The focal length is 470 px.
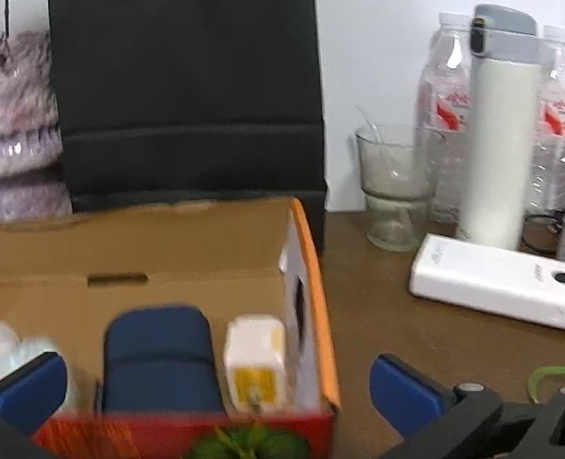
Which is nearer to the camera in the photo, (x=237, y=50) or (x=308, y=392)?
(x=308, y=392)

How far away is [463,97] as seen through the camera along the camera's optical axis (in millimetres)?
444

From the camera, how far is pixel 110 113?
0.41 metres

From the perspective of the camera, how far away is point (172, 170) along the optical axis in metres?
0.44

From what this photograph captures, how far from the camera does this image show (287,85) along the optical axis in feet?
1.27

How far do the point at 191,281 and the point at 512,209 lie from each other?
0.990 ft

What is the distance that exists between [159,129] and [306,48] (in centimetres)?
15.6

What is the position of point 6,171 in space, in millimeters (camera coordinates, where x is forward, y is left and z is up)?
(421, 283, 63)

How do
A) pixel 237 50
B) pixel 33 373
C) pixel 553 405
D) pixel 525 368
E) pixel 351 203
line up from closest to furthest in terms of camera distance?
1. pixel 553 405
2. pixel 33 373
3. pixel 525 368
4. pixel 237 50
5. pixel 351 203

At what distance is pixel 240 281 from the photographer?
16.12 inches

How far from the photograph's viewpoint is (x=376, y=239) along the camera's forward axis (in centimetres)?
46.3

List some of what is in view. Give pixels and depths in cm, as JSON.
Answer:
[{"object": "table", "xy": [438, 346], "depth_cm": 32.5}, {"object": "cream charger", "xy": [256, 361], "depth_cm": 25.8}, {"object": "blue case", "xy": [159, 351], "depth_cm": 27.2}]

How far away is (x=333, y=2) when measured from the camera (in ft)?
1.51

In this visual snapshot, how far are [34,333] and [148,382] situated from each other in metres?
0.16

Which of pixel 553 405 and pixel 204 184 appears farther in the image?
pixel 204 184

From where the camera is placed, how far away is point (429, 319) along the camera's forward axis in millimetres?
354

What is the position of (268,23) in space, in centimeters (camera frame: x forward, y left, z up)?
(36.8, 0.8, 17.4)

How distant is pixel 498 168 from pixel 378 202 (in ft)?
0.40
